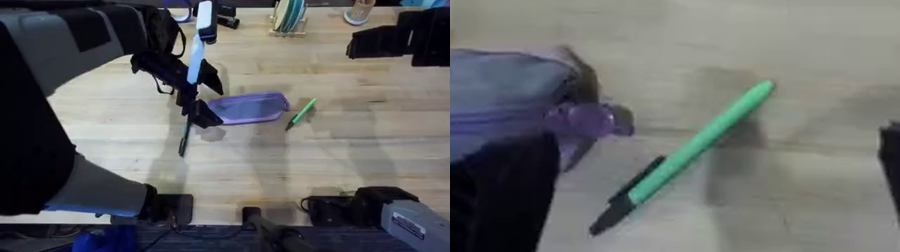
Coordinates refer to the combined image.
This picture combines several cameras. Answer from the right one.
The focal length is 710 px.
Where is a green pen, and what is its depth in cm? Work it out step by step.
Location: (681, 158)
Endpoints: (590, 230), (770, 82)
Size in the image = √((770 − 590)² + (230 − 82)²) = 233 px
Physical size ≈ 14.5 cm
Depth = focal length × physical size ÷ size in the image = 710 × 14.5 ÷ 233 = 44.2 cm
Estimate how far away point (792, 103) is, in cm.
43.8
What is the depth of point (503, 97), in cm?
37.8
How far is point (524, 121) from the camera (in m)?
0.376
